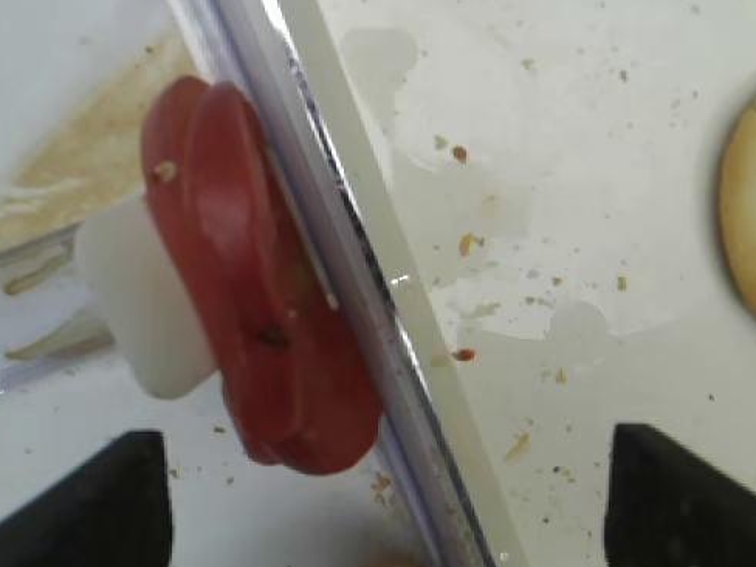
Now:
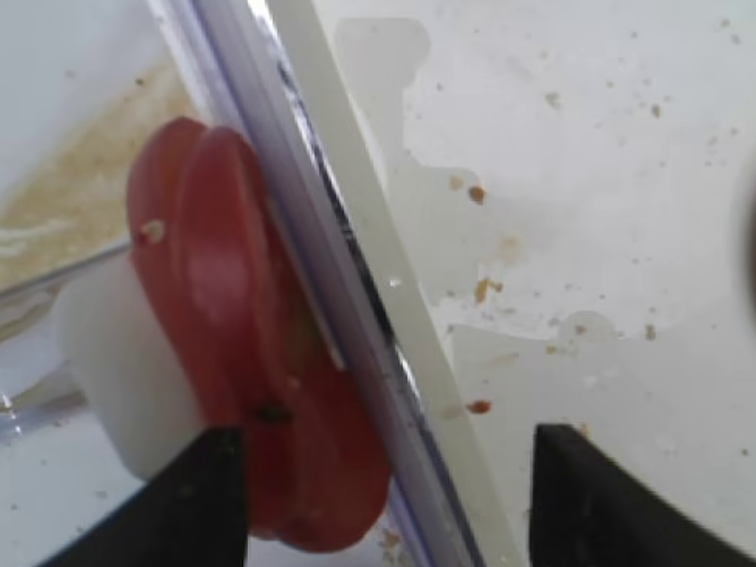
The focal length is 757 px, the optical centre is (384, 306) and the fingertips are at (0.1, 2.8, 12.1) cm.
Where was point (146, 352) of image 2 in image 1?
[157, 281]
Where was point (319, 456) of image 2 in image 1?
[316, 380]
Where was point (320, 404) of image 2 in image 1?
[315, 339]
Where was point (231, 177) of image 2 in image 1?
[235, 123]
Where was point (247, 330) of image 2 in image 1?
[249, 256]
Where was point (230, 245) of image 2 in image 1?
[234, 182]
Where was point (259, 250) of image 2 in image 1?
[260, 187]
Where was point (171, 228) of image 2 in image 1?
[181, 168]
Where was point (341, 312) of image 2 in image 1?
[335, 262]
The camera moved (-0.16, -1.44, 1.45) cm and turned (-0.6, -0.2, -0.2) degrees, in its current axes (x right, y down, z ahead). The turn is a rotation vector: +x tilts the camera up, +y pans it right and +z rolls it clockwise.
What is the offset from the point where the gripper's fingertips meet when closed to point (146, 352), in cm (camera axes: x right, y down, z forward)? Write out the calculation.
Match in image 1: (157, 281)
Lens distortion: small
With the camera's turn undone = (157, 281) rotated by (0.6, 0.2, 0.2) degrees = (160, 272)
Shift in y = 272 − 352 = -80 px
Pixels from centre = 272 − 306 = -34 px
Depth = (focal length × move down − pixels from centre × move ahead) ÷ shift = (757 × (-1.44) − (-34) × 1.45) ÷ (-80) = (-1090.08 − (-49.3)) ÷ (-80) = -1040.78 ÷ (-80) = 13.0 cm
Right of the camera = (x − centre x) × depth ÷ focal length = (146 − 384) × 13.0 ÷ 757 = -4.1 cm
Down from the camera = (y − centre y) × depth ÷ focal length = (352 − 306) × 13.0 ÷ 757 = 0.8 cm
From the fingertips = (right, down, depth) − fingertips = (-4.1, 0.8, 13.0) − (0.1, 2.8, 12.1) = (-4.2, -2.0, 0.9) cm
Is that point where the fingertips would close? no
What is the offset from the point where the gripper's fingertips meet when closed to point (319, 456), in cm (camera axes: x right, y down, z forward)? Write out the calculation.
Match in image 1: (316, 380)
Lens distortion: small
With the camera's turn undone = (316, 380) rotated by (0.6, 0.2, 0.2) degrees = (318, 372)
Shift in y = 372 − 456 = -84 px
Pixels from centre = 372 − 306 = 66 px
Depth = (focal length × move down − pixels from centre × move ahead) ÷ shift = (757 × (-1.44) − 66 × 1.45) ÷ (-84) = (-1090.08 − 95.7) ÷ (-84) = -1185.78 ÷ (-84) = 14.1 cm
Right of the camera = (x − centre x) × depth ÷ focal length = (319 − 384) × 14.1 ÷ 757 = -1.2 cm
Down from the camera = (y − centre y) × depth ÷ focal length = (456 − 306) × 14.1 ÷ 757 = 2.8 cm
From the fingertips = (right, down, depth) − fingertips = (-1.2, 2.8, 14.1) − (0.1, 2.8, 12.1) = (-1.3, 0.0, 2.0) cm
Is that point where the fingertips would close? no
